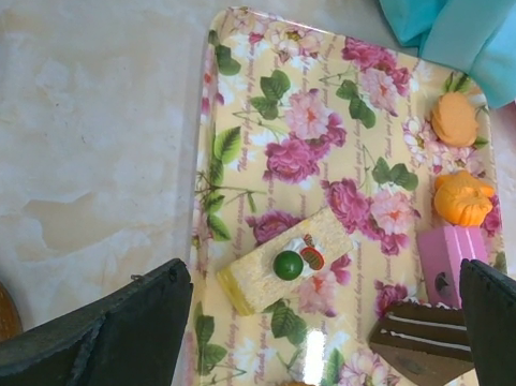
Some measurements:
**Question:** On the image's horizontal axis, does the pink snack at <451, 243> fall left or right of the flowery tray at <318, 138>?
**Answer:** Right

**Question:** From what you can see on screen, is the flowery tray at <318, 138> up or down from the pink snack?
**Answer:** Up

